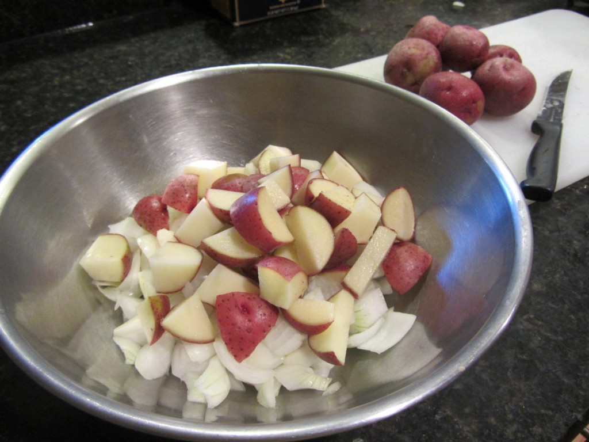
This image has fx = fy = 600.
3D distance between the kitchen knife near (547, 144) and the white onion piece near (241, 366) = 15.2in
Distance (point (83, 69), the whole red potato near (505, 85)) = 21.1in
far object the whole red potato near (505, 85) vs point (83, 69) = point (83, 69)
the white onion piece near (241, 366) depth = 17.9in
depth to point (184, 135) = 24.0in
closer one (the kitchen knife, point (362, 350)) = point (362, 350)
camera range to point (470, 146) = 20.0in
